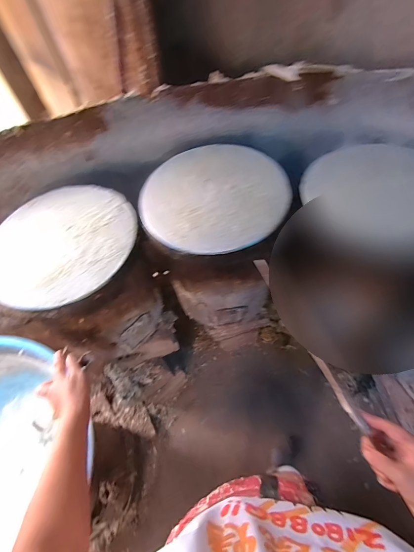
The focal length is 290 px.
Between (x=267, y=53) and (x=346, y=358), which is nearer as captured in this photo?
(x=267, y=53)

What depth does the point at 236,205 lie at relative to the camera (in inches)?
28.42

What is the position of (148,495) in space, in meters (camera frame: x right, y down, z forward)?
(-0.235, 0.891, 1.176)

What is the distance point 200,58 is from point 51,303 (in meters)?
1.136

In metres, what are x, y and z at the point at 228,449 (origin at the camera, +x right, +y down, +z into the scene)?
(0.090, 0.731, 1.223)

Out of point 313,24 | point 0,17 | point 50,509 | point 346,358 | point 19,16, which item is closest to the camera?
point 50,509

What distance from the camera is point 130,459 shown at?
1064 millimetres

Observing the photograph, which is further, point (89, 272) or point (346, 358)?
point (346, 358)

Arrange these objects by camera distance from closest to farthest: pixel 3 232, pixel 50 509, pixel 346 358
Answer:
pixel 50 509 → pixel 3 232 → pixel 346 358

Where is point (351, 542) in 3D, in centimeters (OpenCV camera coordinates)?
(13.3, 24.7, 26.9)

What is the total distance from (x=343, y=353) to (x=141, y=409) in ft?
2.974

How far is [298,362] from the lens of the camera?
1.332 metres

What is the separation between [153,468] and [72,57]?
69.41 inches

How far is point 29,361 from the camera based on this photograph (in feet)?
2.353

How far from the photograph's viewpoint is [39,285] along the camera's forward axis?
2.102ft

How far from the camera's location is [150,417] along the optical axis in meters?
1.271

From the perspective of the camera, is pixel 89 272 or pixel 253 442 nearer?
pixel 89 272

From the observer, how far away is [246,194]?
0.737 m

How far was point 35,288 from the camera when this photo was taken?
2.081 feet

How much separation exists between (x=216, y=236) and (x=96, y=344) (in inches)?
20.04

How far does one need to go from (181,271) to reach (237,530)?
0.621m

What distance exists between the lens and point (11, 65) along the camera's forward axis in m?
1.794

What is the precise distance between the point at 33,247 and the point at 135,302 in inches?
11.04
